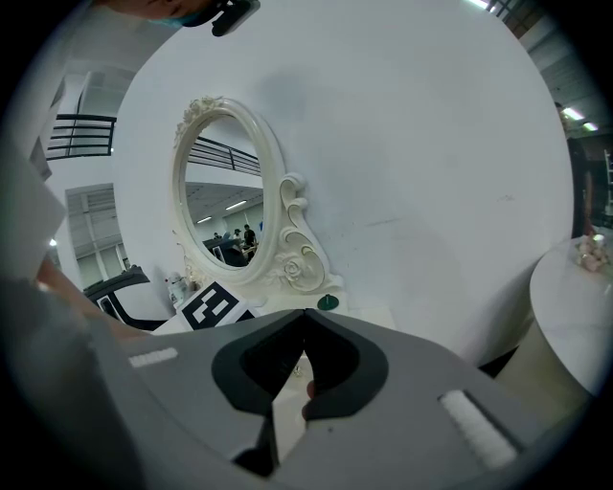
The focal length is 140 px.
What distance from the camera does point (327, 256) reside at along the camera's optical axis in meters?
0.404

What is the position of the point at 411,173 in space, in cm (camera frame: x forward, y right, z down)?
(28.7, 25.1, -16.3)

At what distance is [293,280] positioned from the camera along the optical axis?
0.406m

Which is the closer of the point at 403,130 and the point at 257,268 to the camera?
the point at 403,130

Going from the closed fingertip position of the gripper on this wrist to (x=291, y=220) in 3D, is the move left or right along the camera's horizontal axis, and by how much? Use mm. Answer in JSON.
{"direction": "left", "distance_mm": 32}

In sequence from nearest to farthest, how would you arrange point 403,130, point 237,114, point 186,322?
1. point 186,322
2. point 403,130
3. point 237,114

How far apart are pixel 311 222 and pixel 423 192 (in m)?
0.301

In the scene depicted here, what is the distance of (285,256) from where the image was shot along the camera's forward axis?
0.393 meters

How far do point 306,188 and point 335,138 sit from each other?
0.475 ft

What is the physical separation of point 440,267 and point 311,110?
0.546 m

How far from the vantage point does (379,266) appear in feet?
1.217

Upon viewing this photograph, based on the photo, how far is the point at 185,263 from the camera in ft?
1.838

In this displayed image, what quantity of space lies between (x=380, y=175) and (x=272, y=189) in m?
0.267

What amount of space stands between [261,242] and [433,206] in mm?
467

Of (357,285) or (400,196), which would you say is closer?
(400,196)

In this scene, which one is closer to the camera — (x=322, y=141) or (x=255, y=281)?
(x=322, y=141)

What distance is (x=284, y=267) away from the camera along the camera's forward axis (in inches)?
15.30

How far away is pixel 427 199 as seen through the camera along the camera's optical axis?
29.3cm

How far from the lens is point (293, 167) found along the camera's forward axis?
14.07 inches

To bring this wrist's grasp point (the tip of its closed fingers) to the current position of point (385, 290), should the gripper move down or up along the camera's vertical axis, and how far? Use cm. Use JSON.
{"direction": "down", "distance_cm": 9.2}

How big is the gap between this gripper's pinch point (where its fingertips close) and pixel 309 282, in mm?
296

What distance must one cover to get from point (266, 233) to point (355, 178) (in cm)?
26.8

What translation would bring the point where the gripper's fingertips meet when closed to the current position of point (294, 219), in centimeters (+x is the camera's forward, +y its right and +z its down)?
(25.5, -2.5, -10.7)

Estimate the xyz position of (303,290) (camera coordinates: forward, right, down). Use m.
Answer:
(0.405, -0.012, 0.143)

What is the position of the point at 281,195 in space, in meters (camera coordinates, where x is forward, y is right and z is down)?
(0.345, -0.064, -0.112)

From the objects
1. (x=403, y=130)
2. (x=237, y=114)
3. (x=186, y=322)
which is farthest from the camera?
(x=237, y=114)

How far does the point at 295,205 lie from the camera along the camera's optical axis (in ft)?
1.124
